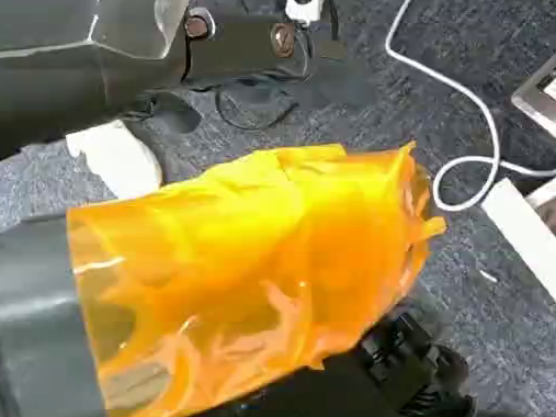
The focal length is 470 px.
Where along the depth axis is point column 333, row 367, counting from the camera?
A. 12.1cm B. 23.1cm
B.
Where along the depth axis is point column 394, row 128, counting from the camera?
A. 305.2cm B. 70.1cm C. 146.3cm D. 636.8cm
B.
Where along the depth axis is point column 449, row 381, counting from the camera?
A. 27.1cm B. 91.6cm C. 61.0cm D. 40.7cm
A.
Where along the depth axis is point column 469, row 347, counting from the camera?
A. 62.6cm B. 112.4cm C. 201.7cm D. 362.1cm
A.
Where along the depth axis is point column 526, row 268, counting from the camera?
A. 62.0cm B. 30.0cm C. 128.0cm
A.
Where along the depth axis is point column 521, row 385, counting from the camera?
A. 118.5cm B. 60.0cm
B.
